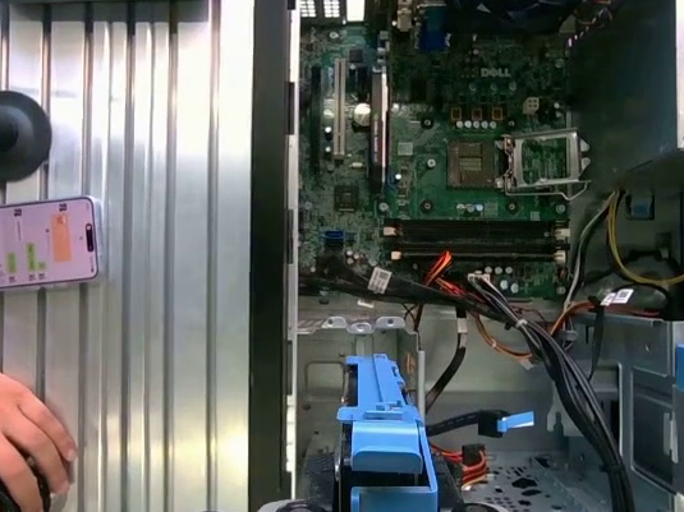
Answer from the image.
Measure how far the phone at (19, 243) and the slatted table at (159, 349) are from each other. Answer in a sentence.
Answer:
It's about 6.2 in.
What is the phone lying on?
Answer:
The ridged metallic surface
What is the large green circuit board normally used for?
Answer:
Connecting a computer's components
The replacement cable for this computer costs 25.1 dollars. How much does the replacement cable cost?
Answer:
The replacement cable costs 25.1 dollars.
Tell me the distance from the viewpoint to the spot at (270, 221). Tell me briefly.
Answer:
About 11.5 in from the camera.
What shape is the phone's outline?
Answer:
Rectangular
